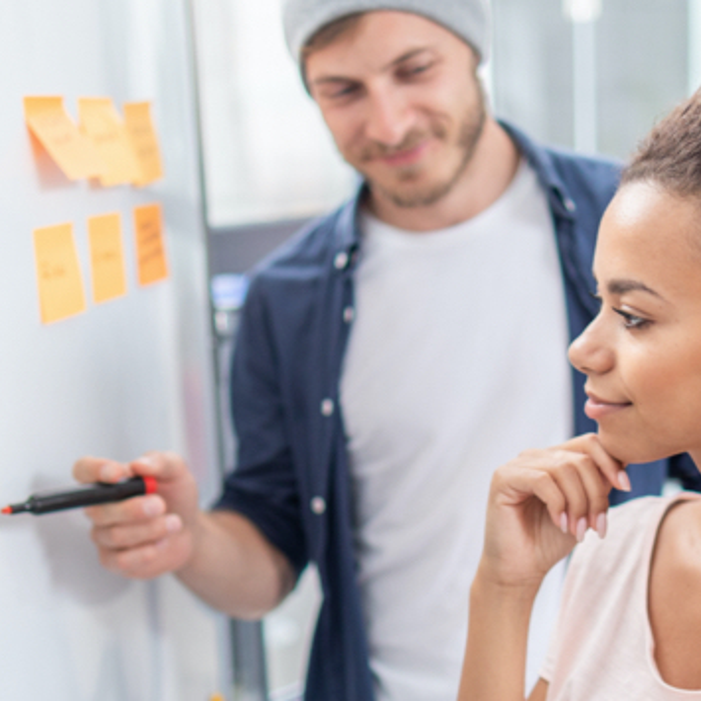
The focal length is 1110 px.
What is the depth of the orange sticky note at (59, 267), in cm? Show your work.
Edge pixels: (53, 225), (64, 319)
Physical size: about 9.7 cm
Size in the image = sqrt((64 - 53)^2 + (319 - 225)^2) = 95 px
Distance from the camera = focal length * physical size / size in the image = 1110 * 9.7 / 95 = 113.3 cm
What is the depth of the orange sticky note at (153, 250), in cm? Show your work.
Edge pixels: (147, 204), (154, 283)
Physical size: about 9.7 cm
Size in the image = sqrt((154 - 147)^2 + (283 - 204)^2) = 79 px
Distance from the camera = focal length * physical size / size in the image = 1110 * 9.7 / 79 = 136.3 cm
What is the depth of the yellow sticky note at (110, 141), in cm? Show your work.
Edge pixels: (92, 97), (123, 185)
Physical size: about 10.4 cm
Size in the image = sqrt((123 - 92)^2 + (185 - 97)^2) = 93 px
Distance from the camera = focal length * physical size / size in the image = 1110 * 10.4 / 93 = 124.1 cm
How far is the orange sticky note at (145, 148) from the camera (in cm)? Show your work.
Edge pixels: (137, 101), (149, 185)
Physical size: about 10.2 cm
Size in the image = sqrt((149 - 137)^2 + (185 - 101)^2) = 85 px
Distance from the camera = focal length * physical size / size in the image = 1110 * 10.2 / 85 = 133.2 cm
